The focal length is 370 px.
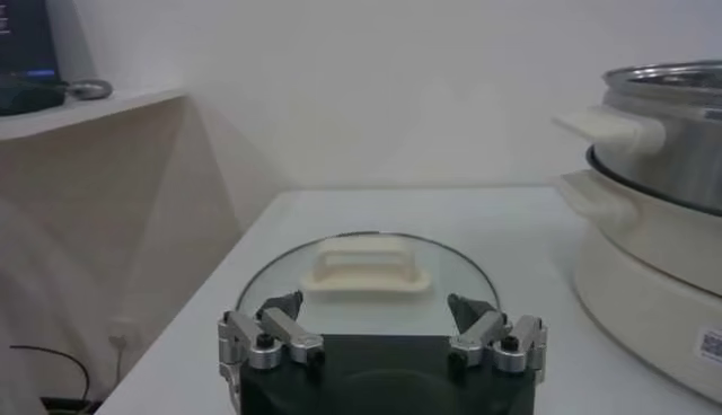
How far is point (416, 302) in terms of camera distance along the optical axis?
1.324ft

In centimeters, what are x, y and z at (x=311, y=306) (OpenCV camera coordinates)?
(-5.6, 10.7, 41.2)

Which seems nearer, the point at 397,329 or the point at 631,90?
the point at 631,90

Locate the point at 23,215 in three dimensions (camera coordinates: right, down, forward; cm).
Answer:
(-78.6, 1.5, 84.9)

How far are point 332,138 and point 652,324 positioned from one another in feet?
1.754

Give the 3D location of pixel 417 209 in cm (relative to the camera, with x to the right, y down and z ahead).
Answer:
(9.0, 0.0, 61.1)

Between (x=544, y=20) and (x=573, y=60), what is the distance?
0.255 ft

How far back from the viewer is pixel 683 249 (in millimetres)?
257

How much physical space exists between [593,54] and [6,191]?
1201 mm

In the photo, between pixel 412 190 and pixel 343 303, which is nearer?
pixel 343 303

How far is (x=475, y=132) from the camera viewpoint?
0.645 metres

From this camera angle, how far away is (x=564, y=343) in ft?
1.113

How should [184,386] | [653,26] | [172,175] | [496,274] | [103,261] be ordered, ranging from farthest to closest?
[103,261] > [172,175] > [653,26] > [496,274] > [184,386]

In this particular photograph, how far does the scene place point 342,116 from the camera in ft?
2.184

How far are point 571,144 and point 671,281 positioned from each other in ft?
1.356

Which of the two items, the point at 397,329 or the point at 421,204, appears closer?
the point at 397,329

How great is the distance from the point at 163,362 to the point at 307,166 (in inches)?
17.06

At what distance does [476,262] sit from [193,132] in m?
0.574

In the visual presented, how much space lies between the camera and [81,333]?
996 mm

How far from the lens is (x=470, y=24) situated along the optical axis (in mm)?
578

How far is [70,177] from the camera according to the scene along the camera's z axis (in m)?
0.790

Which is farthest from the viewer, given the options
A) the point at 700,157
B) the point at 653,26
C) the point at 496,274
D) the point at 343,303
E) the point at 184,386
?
the point at 653,26

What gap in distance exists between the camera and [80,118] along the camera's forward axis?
0.482m
